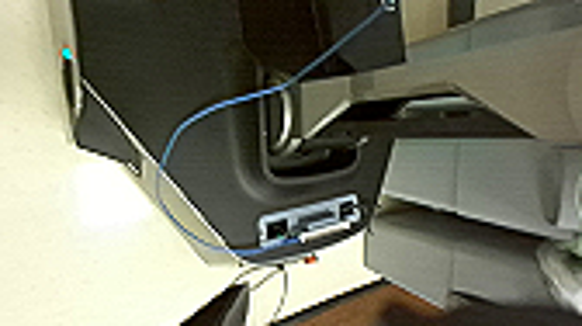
Measured from the camera, pixel (174, 112) is 0.436 m away.
The distance between the lens and pixel (368, 91) is 0.357 m.
The distance from pixel (379, 98) to pixel (275, 275) is 0.744 m.
Between pixel (379, 98) and pixel (1, 119), the one that lies farther from the camera is pixel (1, 119).
